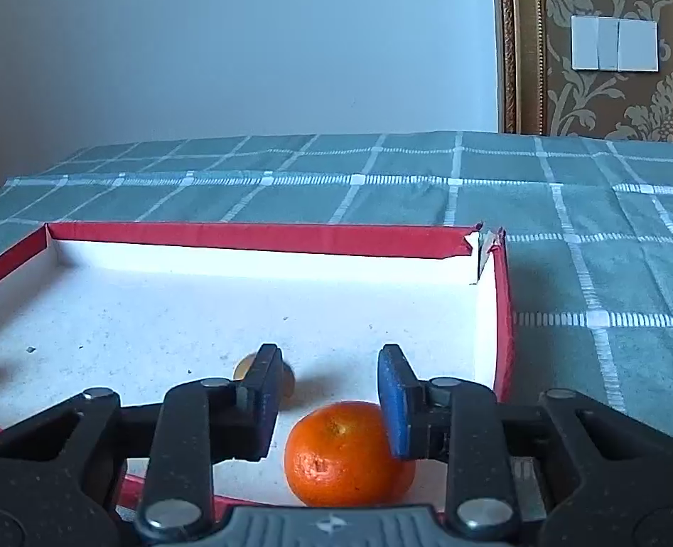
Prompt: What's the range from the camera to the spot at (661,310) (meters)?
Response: about 0.261 m

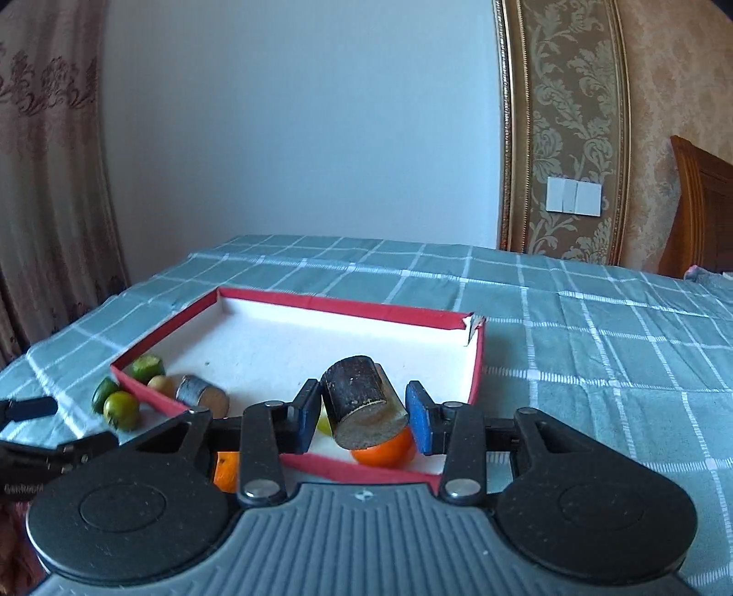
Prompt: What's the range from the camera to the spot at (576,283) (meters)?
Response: about 0.470 m

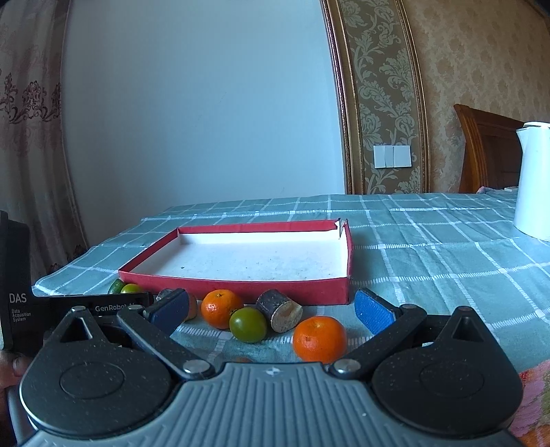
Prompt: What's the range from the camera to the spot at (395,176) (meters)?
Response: about 0.937 m

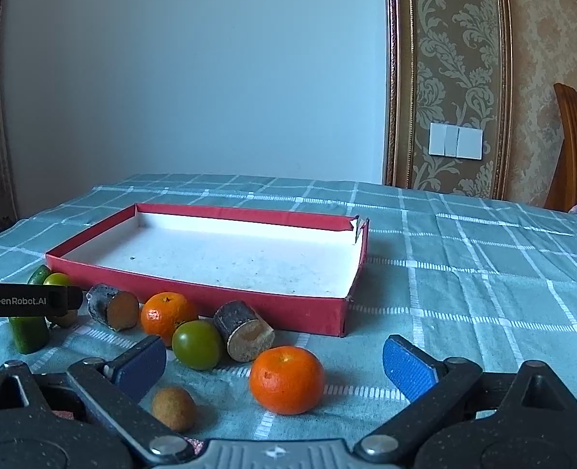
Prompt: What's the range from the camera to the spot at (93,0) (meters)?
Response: about 0.818 m

